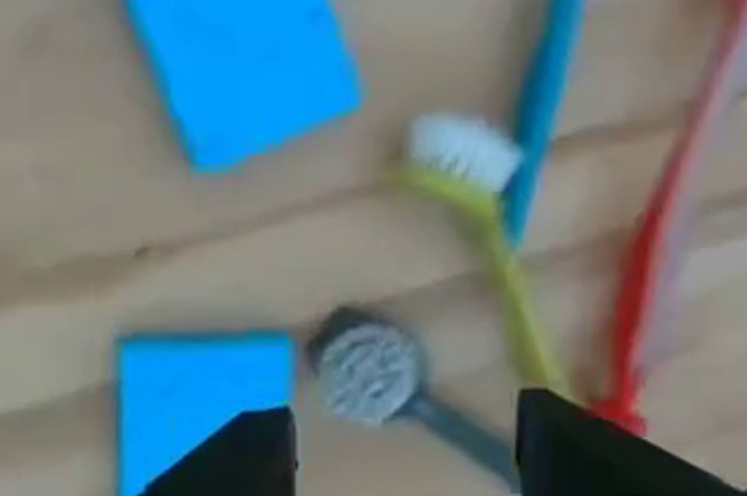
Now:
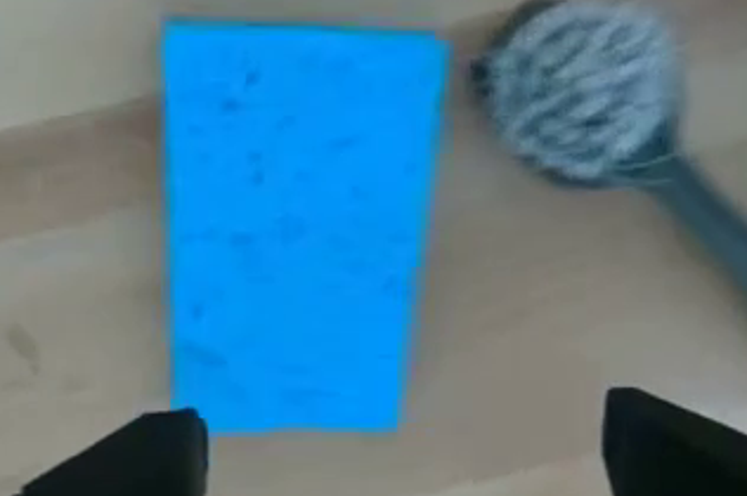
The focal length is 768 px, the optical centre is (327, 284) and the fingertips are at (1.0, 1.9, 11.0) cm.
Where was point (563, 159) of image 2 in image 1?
[360, 416]
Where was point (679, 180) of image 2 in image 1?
[431, 408]
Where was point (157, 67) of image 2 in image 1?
[113, 361]
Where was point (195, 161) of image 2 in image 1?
[138, 419]
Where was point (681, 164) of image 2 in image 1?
[432, 398]
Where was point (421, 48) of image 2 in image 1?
[277, 344]
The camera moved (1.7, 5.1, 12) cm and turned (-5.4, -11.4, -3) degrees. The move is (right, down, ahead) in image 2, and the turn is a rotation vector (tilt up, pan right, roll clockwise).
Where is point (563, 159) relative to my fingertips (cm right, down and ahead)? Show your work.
In image 1: (360, 416)
Lens distortion: small
With the camera's turn undone = (360, 416) rotated by (5.4, 11.4, 3) degrees = (510, 351)
Shift in y = 351 - 159 = 192 px
Pixels from centre = 351 - 284 = 67 px
Depth = (focal length * move down - pixels from centre * move ahead) / shift = (768 * 5.1 - 67 * 12) / 192 = (3916.8 - 804) / 192 = 3112.8 / 192 = 16.2 cm
Right of the camera = (x - centre x) * depth / focal length = (563 - 327) * 16.2 / 768 = 5.0 cm
Down from the camera = (y - centre y) * depth / focal length = (159 - 284) * 16.2 / 768 = -2.6 cm
From the fingertips = (right, down, depth) - fingertips = (5.0, -2.6, 16.2) - (1.0, 1.9, 11.0) = (4.0, -4.5, 5.2) cm
Would the fingertips close on that exact spot? no
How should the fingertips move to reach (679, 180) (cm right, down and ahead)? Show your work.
In image 1: (431, 408)
Lens distortion: small
With the camera's turn undone = (431, 408) rotated by (5.4, 11.4, 3) degrees = (586, 348)
Shift in y = 348 - 180 = 168 px
Pixels from centre = 348 - 284 = 64 px
Depth = (focal length * move down - pixels from centre * move ahead) / shift = (768 * 5.1 - 64 * 12) / 168 = (3916.8 - 768) / 168 = 3148.8 / 168 = 18.7 cm
Right of the camera = (x - centre x) * depth / focal length = (679 - 327) * 18.7 / 768 = 8.6 cm
Down from the camera = (y - centre y) * depth / focal length = (180 - 284) * 18.7 / 768 = -2.5 cm
From the fingertips = (right, down, depth) - fingertips = (8.6, -2.5, 18.7) - (1.0, 1.9, 11.0) = (7.6, -4.4, 7.7) cm
Would the fingertips close on that exact spot? no
